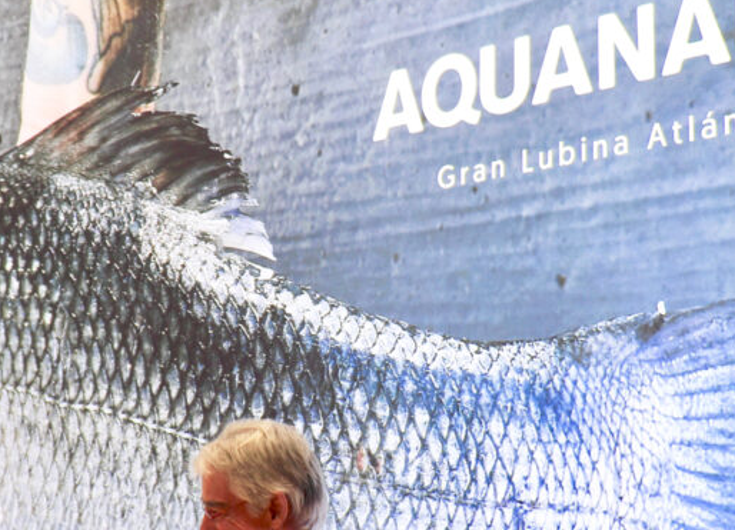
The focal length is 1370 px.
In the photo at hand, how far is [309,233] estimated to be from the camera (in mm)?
2485

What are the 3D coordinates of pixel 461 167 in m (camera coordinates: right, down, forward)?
(0.15, -0.16, 2.24)

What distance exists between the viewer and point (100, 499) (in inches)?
106

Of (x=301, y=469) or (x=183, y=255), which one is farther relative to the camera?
(x=183, y=255)

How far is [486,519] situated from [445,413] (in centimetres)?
19

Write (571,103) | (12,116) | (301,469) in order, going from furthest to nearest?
1. (12,116)
2. (571,103)
3. (301,469)

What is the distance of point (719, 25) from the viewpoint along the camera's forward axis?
194 cm

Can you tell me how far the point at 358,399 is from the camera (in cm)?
228

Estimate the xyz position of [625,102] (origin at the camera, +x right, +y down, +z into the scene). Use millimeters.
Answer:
(379, -239, 2040)

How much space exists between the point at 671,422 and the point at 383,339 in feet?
1.83

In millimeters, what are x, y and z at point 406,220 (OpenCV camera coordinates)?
(66, -74, 2316)

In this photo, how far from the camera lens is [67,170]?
2.92 metres

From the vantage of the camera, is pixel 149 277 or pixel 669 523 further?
pixel 149 277

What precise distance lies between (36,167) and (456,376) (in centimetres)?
128

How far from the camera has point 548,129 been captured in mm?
2132

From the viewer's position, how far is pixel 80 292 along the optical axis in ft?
9.40

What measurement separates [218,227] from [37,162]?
22.8 inches

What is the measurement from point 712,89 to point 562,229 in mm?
309

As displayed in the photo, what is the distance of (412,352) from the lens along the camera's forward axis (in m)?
2.23

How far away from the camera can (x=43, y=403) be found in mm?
2883

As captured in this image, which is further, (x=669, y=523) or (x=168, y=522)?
(x=168, y=522)

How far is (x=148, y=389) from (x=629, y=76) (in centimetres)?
115

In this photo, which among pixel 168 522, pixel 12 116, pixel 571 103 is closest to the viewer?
pixel 571 103
